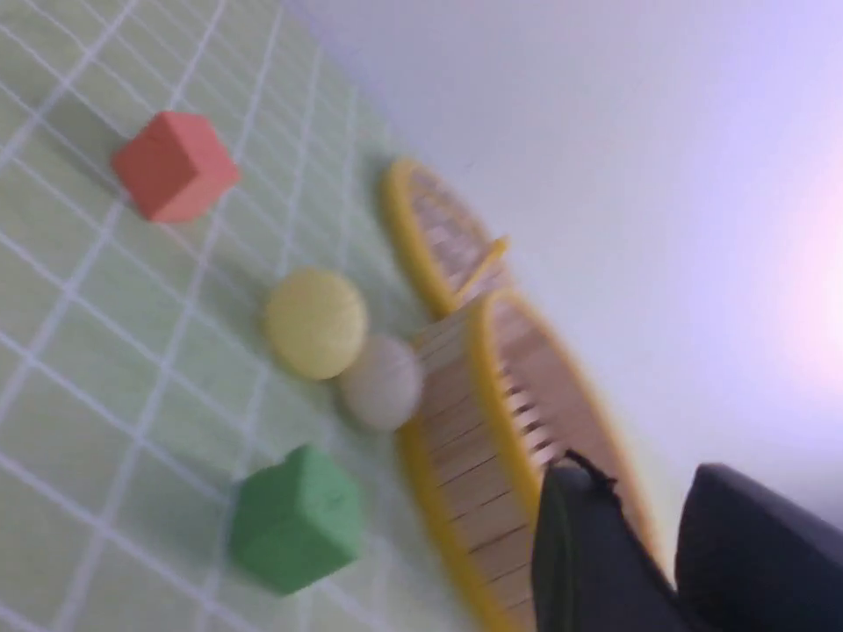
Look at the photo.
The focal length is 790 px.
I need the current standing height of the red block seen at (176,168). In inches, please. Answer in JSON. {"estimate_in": 1.4}
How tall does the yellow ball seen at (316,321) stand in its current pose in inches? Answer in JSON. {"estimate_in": 1.6}
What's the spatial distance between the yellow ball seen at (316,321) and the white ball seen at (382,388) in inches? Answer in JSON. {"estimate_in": 2.1}
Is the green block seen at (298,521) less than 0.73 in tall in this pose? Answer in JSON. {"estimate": false}
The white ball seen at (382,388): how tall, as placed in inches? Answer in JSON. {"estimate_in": 1.5}
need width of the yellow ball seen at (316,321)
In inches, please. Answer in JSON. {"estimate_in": 2.0}
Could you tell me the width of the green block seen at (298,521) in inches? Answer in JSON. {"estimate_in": 2.1}
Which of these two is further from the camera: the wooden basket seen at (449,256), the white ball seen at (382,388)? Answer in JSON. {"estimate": "wooden basket"}
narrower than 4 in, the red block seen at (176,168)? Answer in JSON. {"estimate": true}
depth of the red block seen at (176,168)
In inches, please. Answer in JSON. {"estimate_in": 13.5}
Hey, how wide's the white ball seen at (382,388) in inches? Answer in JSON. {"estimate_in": 1.6}
